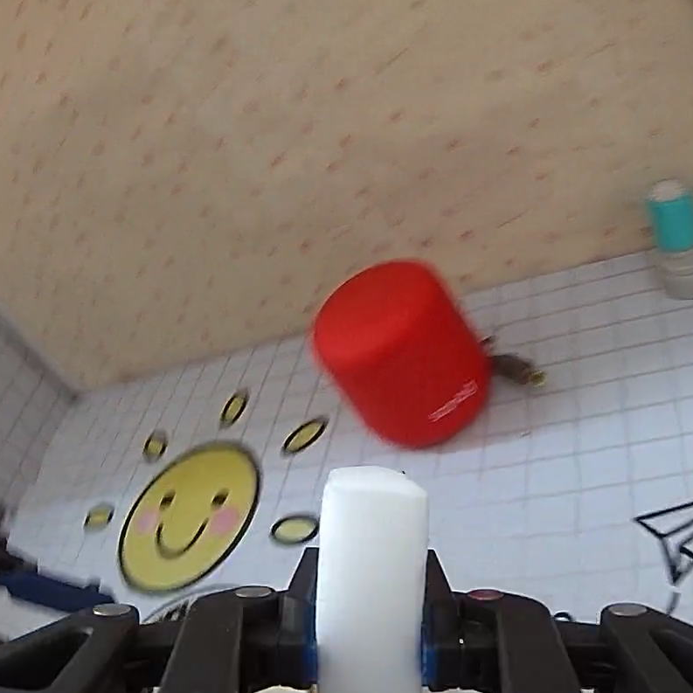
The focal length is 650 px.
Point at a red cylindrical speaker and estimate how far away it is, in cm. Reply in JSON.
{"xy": [394, 341], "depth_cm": 30.5}
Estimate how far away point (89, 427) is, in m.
0.561
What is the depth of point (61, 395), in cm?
60.1
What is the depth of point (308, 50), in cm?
31.5
